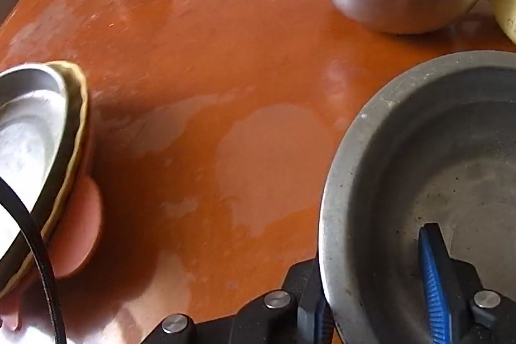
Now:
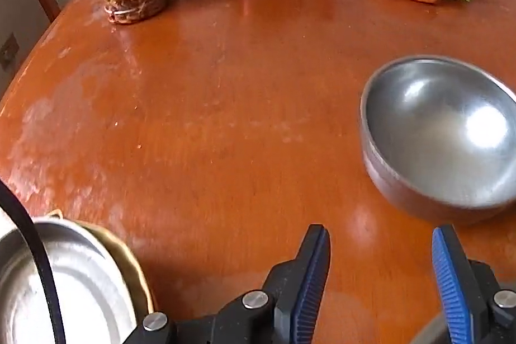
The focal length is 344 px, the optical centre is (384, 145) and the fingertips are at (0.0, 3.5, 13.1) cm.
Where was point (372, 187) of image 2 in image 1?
[335, 13]
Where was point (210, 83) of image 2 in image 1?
out of view
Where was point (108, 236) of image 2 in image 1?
[68, 67]
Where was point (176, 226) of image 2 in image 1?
[133, 73]
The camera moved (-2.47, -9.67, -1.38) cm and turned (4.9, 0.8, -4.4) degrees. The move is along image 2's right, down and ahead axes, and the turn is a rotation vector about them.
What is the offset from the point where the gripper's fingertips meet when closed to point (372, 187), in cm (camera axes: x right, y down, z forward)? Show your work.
Same point in image 1: (335, 13)
Lens distortion: small
With the camera's turn undone = (335, 13) rotated by (-4.9, -0.8, 4.4) degrees = (340, 42)
Parallax in y = 42 - 187 = -145 px
Pixels from centre = 42 - 145 = -103 px
Depth = (focal length * move down - pixels from centre * move ahead) / parallax = (344 * (-9.67) - (-103) * (-1.38)) / (-145) = (-3326.48 - 142.14) / (-145) = -3468.62 / (-145) = 23.9 cm
Right of the camera = (x - centre x) * depth / focal length = (372 - 384) * 23.9 / 344 = -0.8 cm
Down from the camera = (y - centre y) * depth / focal length = (187 - 145) * 23.9 / 344 = 2.9 cm
From the fingertips = (right, down, depth) - fingertips = (-0.8, 2.9, 23.9) - (0.0, 3.5, 13.1) = (-0.8, -0.6, 10.8) cm
Between the fingers? no
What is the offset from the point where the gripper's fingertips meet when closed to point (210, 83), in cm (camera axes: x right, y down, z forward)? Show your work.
Same point in image 1: out of view, so can't triangulate
Depth ~ 26.8 cm
Right of the camera ~ -15.1 cm
Down from the camera ~ -5.3 cm
From the fingertips = (right, down, depth) - fingertips = (-15.1, -5.3, 26.8) - (0.0, 3.5, 13.1) = (-15.1, -8.8, 13.7) cm
Between the fingers? no
